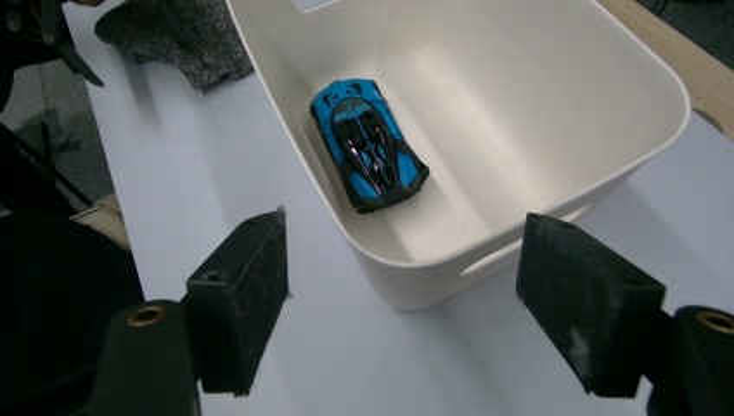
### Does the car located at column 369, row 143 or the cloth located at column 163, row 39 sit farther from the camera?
the cloth

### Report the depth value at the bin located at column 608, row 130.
25.3 cm

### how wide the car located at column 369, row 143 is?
6.3 cm

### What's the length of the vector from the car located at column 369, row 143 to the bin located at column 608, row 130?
17.2 cm

